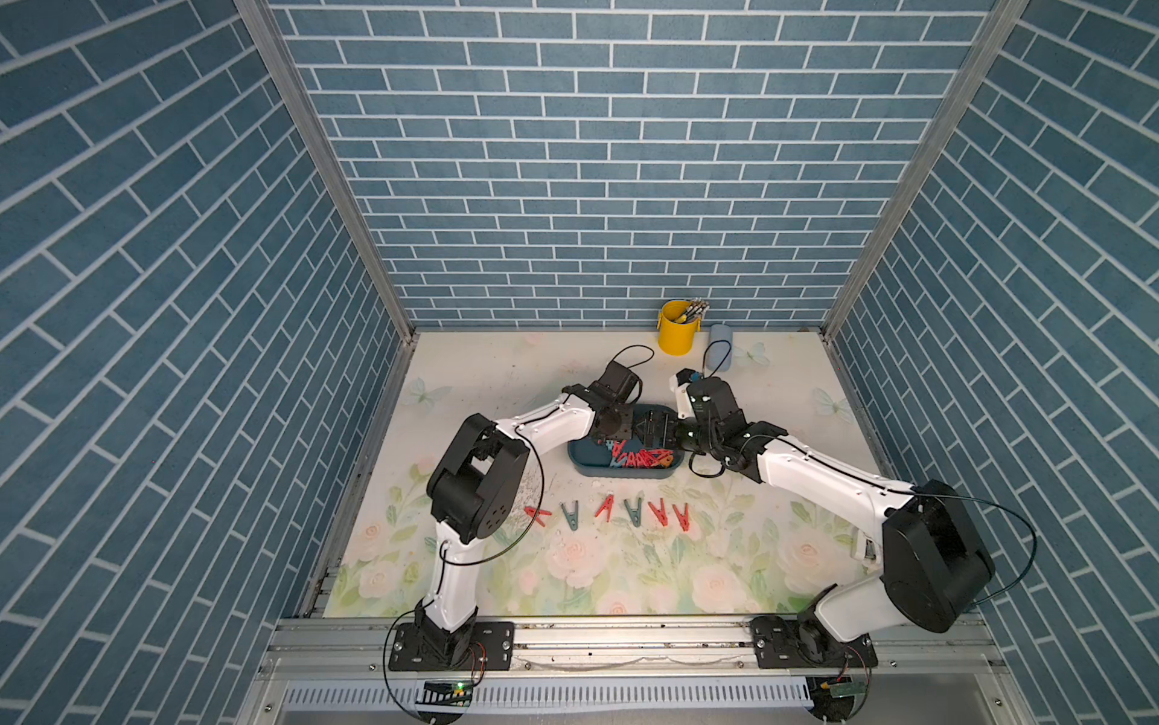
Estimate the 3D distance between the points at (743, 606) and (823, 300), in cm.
80.8
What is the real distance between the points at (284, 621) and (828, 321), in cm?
140.4
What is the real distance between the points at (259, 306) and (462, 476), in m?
0.496
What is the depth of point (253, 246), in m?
0.721
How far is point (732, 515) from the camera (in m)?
0.905
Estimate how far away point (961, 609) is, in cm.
44.3
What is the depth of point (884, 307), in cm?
105.3
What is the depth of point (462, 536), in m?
0.539
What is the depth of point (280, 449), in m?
0.774
